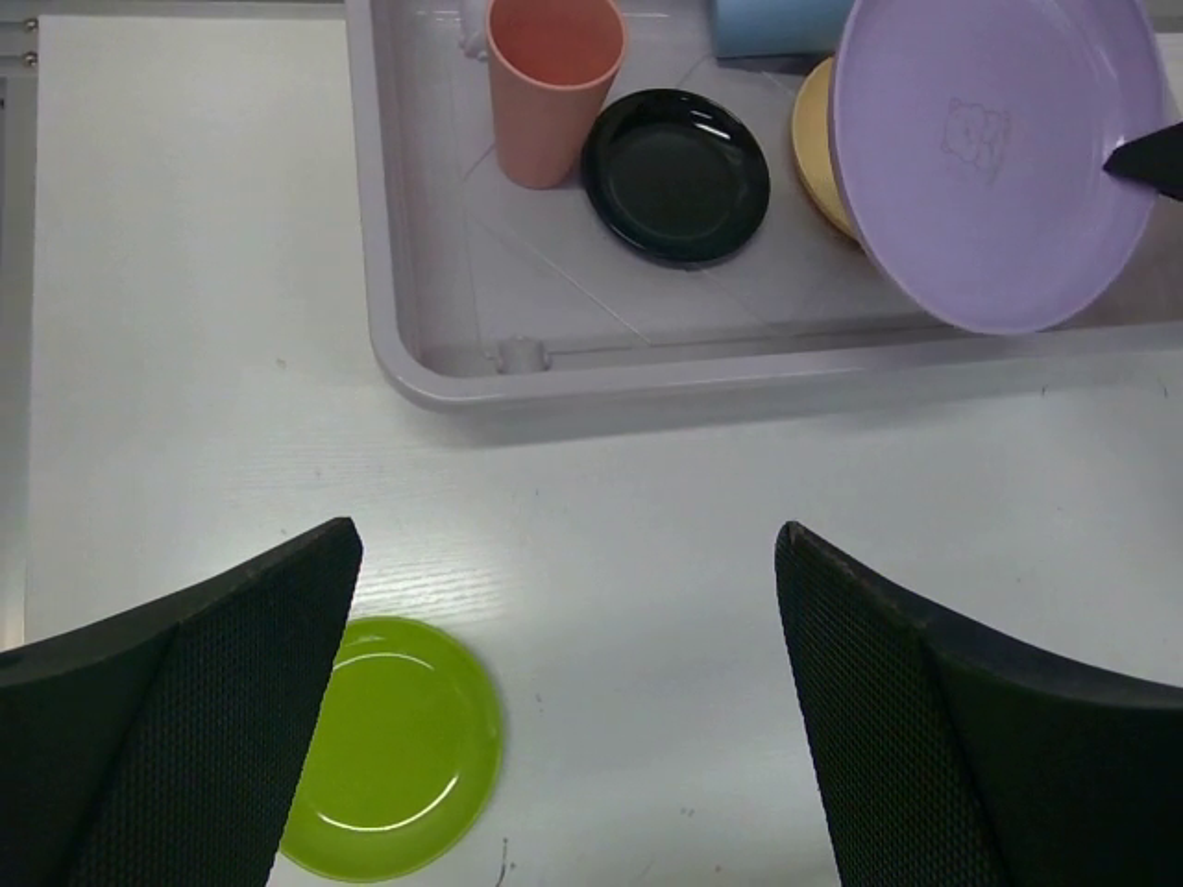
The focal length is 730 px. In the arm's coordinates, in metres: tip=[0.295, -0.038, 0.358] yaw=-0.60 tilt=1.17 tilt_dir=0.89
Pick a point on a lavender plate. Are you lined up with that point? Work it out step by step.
Lavender plate: at (980, 115)
Where the gripper would land if it went straight down: (493, 621)
Offset right in the image ≈ 0.231 m
Offset up in the image ≈ 0.245 m
Image right, in the arm's axes = (cos(yaw), sin(yaw)) = (cos(-0.60), sin(-0.60)) = (0.825, -0.565)
Image up, in the arm's axes = (-sin(yaw), cos(yaw)) = (0.565, 0.825)
Move = offset right × image right + offset up × image up = 0.231 × (0.825, -0.565) + 0.245 × (0.565, 0.825) = (0.329, 0.072) m
New position = tip + move = (0.295, -0.038) + (0.329, 0.072) = (0.624, 0.034) m
Distance to move = √(0.329² + 0.072²) = 0.337 m
Lined up (within 0.02 m)? 0.337 ≥ 0.02, so no
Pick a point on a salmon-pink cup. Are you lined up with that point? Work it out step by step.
Salmon-pink cup: at (557, 50)
Where the gripper would land if it went straight down: (493, 621)
Offset right in the image ≈ 0.022 m
Offset up in the image ≈ 0.369 m
Image right, in the arm's axes = (cos(yaw), sin(yaw)) = (cos(-0.60), sin(-0.60)) = (0.825, -0.565)
Image up, in the arm's axes = (-sin(yaw), cos(yaw)) = (0.565, 0.825)
Move = offset right × image right + offset up × image up = 0.022 × (0.825, -0.565) + 0.369 × (0.565, 0.825) = (0.227, 0.292) m
New position = tip + move = (0.295, -0.038) + (0.227, 0.292) = (0.522, 0.254) m
Distance to move = √(0.227² + 0.292²) = 0.370 m
Lined up (within 0.02 m)? 0.370 ≥ 0.02, so no
